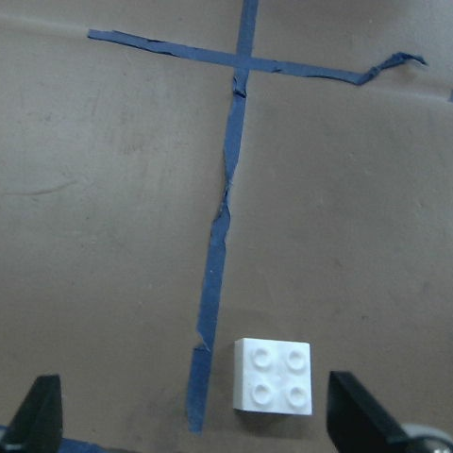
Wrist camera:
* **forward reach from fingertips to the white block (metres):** 0.039
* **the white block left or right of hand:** right
